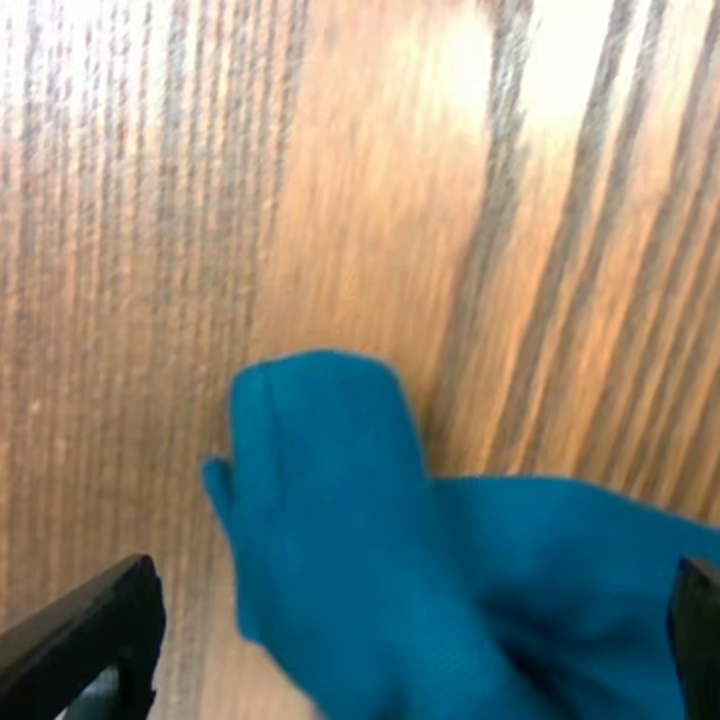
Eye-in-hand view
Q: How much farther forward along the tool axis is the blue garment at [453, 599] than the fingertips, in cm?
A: I'd say 0.6cm.
